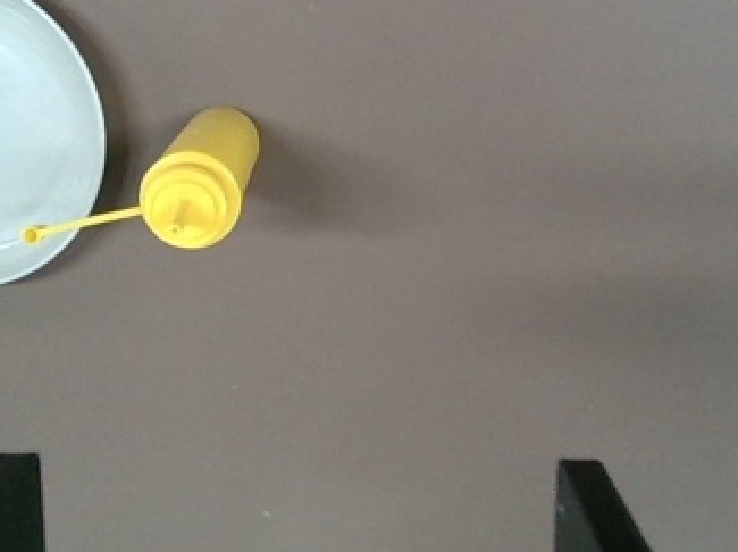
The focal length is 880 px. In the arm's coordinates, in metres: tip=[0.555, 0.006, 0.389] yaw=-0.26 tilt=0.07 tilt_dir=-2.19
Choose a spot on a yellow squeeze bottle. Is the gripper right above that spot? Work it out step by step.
Yellow squeeze bottle: pixel (200, 182)
Going straight down, the gripper lands at: (356, 139)
Gap right in the image ≈ -0.067 m
Gap up in the image ≈ 0.006 m, after correcting for the viewing angle (in raw pixels, the point is below the landing spot)
Image right, in the arm's axes = (cos(yaw), sin(yaw)) = (cos(-0.26), sin(-0.26)) = (0.966, -0.257)
Image up, in the arm's axes = (-sin(yaw), cos(yaw)) = (0.257, 0.966)
Move = gap right × image right + gap up × image up = -0.067 × (0.966, -0.257) + 0.006 × (0.257, 0.966) = (-0.063, 0.023) m
New position = tip + move = (0.555, 0.006) + (-0.063, 0.023) = (0.492, 0.029) m
Length of the move = √((-0.063)² + 0.023²) = 0.067 m
Lined up (within 0.02 m)? 0.067 ≥ 0.02, so no
